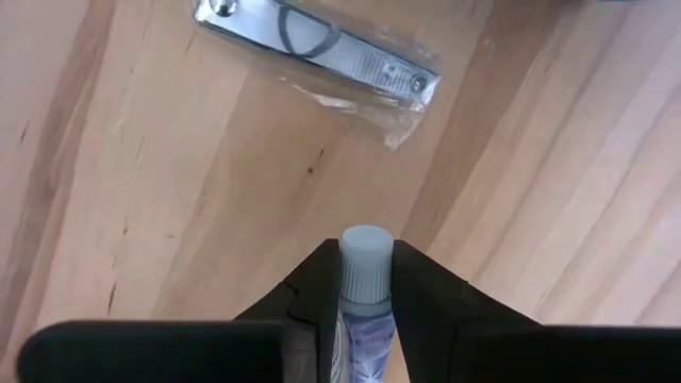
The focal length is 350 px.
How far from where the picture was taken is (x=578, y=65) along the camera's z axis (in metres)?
0.130

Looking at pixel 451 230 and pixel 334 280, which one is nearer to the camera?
pixel 334 280

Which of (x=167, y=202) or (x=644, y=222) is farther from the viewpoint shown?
(x=644, y=222)

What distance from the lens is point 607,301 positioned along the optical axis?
16.3 cm

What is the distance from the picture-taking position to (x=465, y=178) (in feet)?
0.449

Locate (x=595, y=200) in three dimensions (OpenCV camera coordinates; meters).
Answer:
(0.110, 0.002, 0.146)

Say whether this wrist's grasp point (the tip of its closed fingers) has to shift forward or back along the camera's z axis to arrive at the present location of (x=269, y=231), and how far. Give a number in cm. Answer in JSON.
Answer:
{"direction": "forward", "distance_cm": 2.5}

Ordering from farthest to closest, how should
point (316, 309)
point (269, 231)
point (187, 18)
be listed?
point (269, 231)
point (187, 18)
point (316, 309)

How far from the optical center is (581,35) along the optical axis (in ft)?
0.418

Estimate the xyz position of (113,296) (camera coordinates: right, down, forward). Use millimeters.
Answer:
(-89, 40, 136)

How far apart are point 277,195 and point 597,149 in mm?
131

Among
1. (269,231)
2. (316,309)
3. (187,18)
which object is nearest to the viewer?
(316,309)

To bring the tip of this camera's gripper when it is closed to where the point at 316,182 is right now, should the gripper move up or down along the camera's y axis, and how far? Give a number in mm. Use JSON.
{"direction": "up", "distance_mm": 23}

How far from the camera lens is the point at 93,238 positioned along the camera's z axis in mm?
128

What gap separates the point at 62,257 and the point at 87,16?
0.285 ft

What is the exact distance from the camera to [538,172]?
5.50 inches

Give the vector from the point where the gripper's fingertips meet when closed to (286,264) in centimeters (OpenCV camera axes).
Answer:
(-3.1, 0.9, 2.9)

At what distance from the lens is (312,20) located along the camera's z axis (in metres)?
0.109

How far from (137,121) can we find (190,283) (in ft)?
0.210

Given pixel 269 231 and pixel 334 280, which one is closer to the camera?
pixel 334 280

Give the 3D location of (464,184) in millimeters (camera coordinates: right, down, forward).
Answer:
(51, -4, 138)

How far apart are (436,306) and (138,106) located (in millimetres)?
114

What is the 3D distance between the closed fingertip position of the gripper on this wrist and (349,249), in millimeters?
17

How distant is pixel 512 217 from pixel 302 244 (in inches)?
3.46

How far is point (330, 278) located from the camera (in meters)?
0.078

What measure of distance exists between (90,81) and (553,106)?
0.168m

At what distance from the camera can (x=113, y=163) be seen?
122 mm
